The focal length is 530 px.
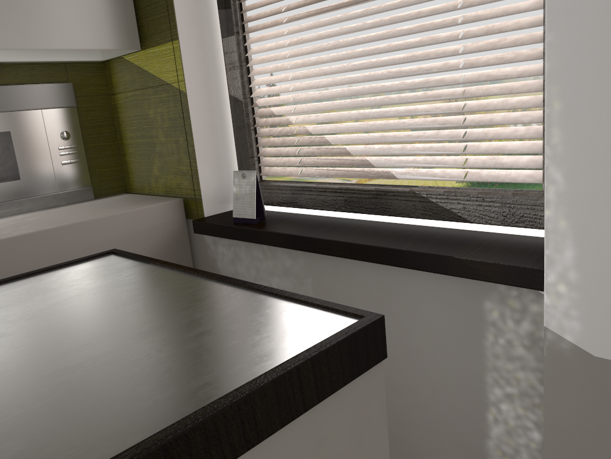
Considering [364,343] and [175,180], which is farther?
[175,180]

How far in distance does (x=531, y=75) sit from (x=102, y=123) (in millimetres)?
1684

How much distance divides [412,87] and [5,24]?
124 centimetres

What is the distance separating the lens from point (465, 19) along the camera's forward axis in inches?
50.7

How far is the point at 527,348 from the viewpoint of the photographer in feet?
3.83

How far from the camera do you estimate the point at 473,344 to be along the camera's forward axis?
126 centimetres

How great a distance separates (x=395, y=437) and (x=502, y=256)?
0.67m

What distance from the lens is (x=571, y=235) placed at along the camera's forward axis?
937mm

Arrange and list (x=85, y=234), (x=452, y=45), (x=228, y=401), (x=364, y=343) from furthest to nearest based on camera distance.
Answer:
(x=452, y=45) > (x=85, y=234) > (x=364, y=343) > (x=228, y=401)

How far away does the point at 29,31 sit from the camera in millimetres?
1666

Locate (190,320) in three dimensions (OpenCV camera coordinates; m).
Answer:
(-0.14, 0.11, 0.66)

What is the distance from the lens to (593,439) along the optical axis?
99 cm

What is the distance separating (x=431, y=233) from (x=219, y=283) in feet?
2.51

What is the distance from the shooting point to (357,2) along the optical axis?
149 centimetres

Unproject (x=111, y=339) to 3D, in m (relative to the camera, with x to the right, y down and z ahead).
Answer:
(-0.23, 0.13, 0.62)

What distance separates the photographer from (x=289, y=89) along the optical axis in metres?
1.75

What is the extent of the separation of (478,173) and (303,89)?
641 mm

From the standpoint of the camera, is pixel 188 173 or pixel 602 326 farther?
pixel 188 173

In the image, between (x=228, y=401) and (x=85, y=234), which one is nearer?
(x=228, y=401)

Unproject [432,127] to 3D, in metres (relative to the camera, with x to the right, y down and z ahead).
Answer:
(0.34, -0.27, 1.41)

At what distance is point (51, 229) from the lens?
1642mm

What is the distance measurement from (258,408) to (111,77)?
2.01m

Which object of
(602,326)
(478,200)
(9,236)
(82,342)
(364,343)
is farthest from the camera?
(9,236)
